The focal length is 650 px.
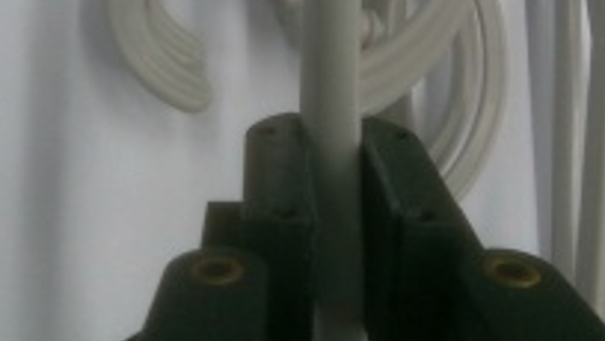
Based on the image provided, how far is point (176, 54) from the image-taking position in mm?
180

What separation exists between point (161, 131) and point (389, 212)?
0.387 feet

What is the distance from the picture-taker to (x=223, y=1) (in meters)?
0.197

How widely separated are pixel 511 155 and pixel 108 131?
15.3 cm

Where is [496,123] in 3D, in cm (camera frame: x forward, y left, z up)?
(24.6, -7.2, 1.8)

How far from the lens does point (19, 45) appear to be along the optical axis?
0.166m

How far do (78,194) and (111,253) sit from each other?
18 millimetres

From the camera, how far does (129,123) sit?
17.9 centimetres

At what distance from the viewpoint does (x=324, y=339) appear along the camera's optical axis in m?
0.091

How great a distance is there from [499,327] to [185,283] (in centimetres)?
3.1

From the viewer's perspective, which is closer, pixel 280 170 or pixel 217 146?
pixel 280 170

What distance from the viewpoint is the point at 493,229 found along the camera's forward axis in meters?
0.242

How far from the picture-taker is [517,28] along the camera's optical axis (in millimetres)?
261

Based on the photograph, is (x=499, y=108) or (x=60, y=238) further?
(x=499, y=108)

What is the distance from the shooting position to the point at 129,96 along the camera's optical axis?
0.590 ft

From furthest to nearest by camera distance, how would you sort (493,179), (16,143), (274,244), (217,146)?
(493,179)
(217,146)
(16,143)
(274,244)

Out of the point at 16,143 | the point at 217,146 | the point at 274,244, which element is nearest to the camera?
the point at 274,244

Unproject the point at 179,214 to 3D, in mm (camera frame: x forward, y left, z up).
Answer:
(184, 35, -12)

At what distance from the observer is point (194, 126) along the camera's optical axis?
189 mm

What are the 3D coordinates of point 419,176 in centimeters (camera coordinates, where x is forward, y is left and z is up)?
(8.5, -1.5, -0.1)

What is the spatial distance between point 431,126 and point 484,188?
0.106 feet

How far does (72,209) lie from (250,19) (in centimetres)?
8.0
